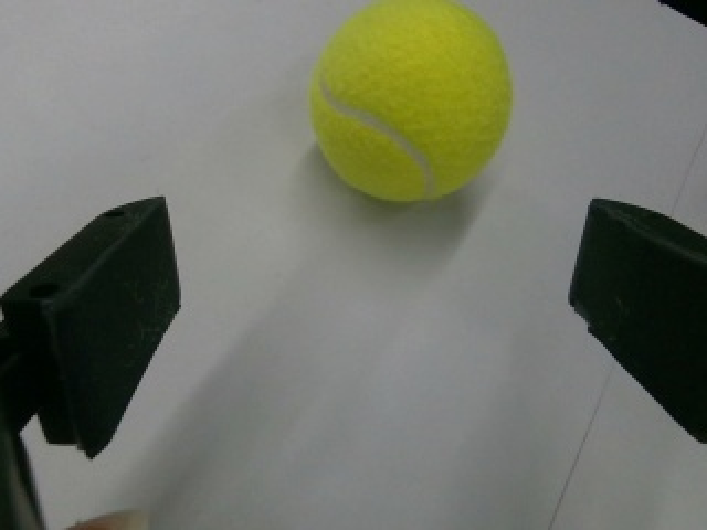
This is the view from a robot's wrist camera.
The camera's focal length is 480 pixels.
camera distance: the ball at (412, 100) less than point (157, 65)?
Yes.
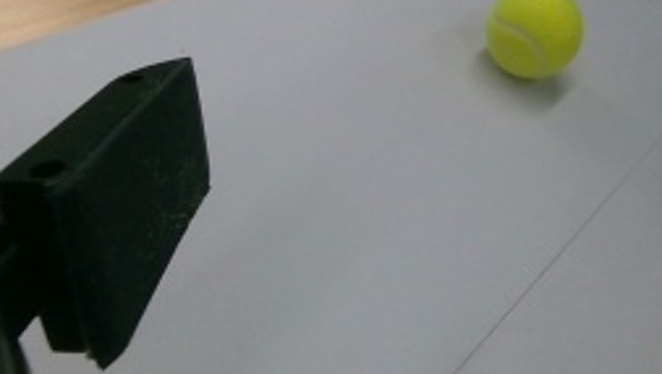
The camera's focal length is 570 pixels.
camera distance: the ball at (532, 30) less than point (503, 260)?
No.
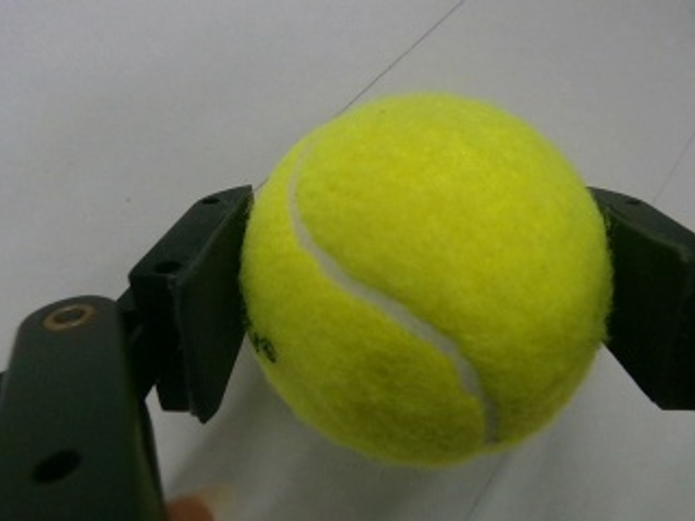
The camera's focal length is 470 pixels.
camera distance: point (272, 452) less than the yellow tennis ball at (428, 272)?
No.
